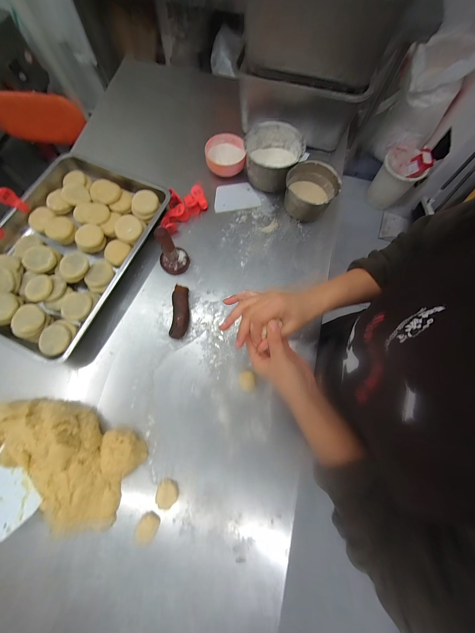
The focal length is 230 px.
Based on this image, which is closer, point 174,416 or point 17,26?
point 174,416

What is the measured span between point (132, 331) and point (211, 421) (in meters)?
0.266

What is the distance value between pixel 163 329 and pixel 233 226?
32.4cm

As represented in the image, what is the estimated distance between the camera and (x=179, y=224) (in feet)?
1.967

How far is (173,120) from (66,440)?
1.276 metres

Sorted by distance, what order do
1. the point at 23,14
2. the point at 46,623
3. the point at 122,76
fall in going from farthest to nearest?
the point at 23,14
the point at 122,76
the point at 46,623

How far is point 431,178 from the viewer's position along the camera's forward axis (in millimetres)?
1444

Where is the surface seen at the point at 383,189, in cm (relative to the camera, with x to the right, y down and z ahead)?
(96.4, -83.6, 151.2)

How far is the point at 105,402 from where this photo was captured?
480 millimetres

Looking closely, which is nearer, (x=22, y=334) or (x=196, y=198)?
(x=22, y=334)

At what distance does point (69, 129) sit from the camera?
2.343 ft

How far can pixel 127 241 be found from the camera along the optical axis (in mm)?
559

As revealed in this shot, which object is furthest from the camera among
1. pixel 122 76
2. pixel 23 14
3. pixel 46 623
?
pixel 23 14

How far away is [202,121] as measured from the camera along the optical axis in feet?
3.421

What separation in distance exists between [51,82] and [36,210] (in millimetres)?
1317

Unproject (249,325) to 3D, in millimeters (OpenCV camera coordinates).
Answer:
(17, 12, 309)

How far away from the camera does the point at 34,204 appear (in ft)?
1.900

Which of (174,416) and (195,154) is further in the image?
(195,154)

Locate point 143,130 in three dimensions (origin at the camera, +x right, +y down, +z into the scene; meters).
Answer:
(-0.455, -0.899, 1.108)

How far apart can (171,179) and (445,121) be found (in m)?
1.714

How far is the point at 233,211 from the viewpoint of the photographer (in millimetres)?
622

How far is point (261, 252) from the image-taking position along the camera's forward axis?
59.2 centimetres

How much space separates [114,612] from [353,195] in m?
2.071
